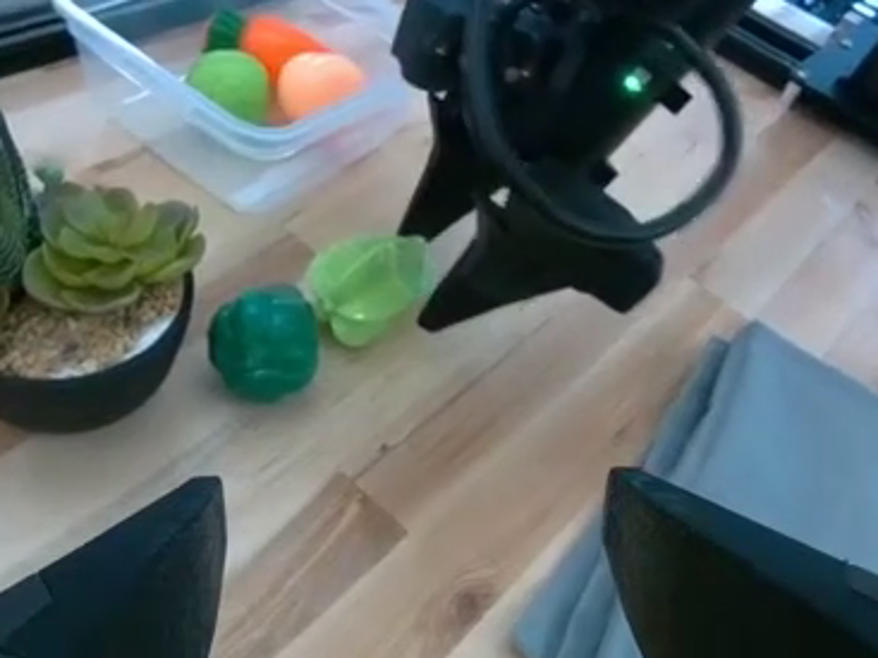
**After a 18 inches push forward along its pointing axis, is the end effector still shy of the dark-green toy pepper?**
No.

**Should the TCP slide left or right to align with the dark-green toy pepper?**
left

